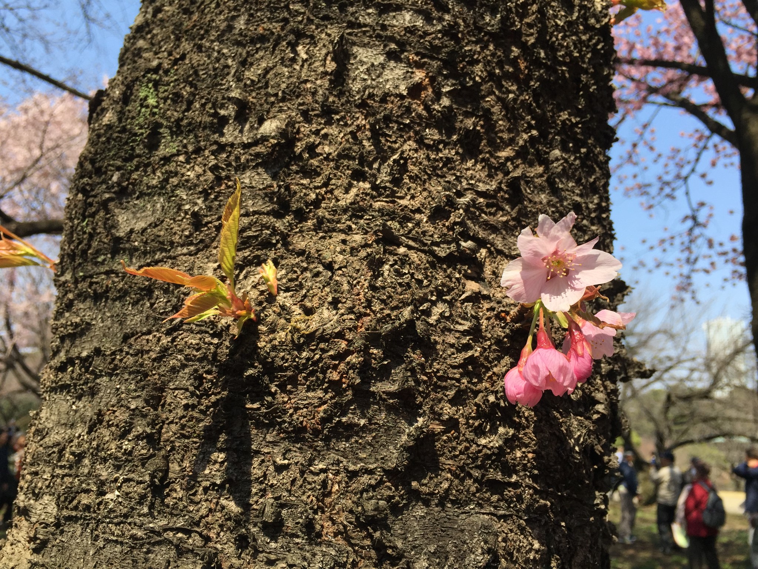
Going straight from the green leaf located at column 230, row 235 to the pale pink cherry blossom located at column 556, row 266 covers 4 inches.
